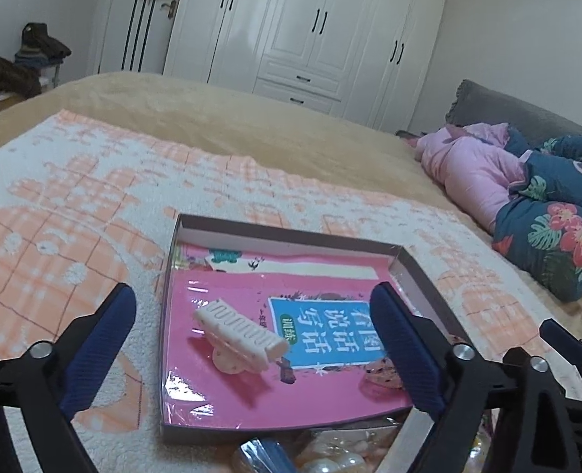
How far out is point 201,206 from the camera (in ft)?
1.34

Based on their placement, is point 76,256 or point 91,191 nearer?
point 76,256

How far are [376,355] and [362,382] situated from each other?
0.132 feet

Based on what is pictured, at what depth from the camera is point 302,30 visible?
2199mm

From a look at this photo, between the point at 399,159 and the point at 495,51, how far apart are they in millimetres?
1668

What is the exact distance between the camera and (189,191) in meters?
0.43

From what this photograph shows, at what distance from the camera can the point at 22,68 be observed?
948 millimetres

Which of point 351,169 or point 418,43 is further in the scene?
point 418,43

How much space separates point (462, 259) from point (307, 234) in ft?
1.18

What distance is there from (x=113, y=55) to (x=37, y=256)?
3.24 metres

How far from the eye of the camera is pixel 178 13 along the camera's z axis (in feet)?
6.30

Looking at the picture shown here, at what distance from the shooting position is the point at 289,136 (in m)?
0.93

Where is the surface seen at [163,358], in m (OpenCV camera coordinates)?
(-0.081, 0.082, 0.180)

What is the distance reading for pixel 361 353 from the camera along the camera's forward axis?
0.28 meters

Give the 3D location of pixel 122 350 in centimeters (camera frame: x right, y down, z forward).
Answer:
(-12.5, 9.1, 20.0)

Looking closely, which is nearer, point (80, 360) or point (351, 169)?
point (80, 360)

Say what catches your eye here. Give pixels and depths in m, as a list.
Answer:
- small blue packet [269, 467]: 0.142 m
- white hair clip [239, 334]: 0.212 m

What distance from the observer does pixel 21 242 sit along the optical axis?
0.22 meters
